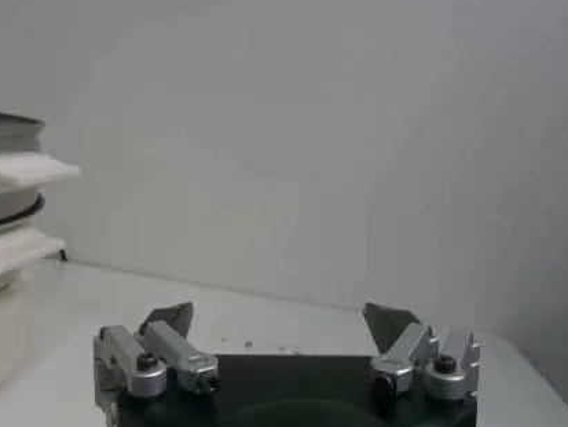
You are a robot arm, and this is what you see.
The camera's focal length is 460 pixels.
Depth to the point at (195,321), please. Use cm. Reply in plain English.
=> Its depth is about 53.1 centimeters.
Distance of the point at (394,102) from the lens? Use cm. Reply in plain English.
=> 58.2 centimeters or so.
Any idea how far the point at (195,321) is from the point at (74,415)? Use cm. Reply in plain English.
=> It's about 19.5 centimeters.
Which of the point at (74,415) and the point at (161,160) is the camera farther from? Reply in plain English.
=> The point at (161,160) is more distant.
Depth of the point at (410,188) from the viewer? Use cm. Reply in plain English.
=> 60.1 centimeters or so.
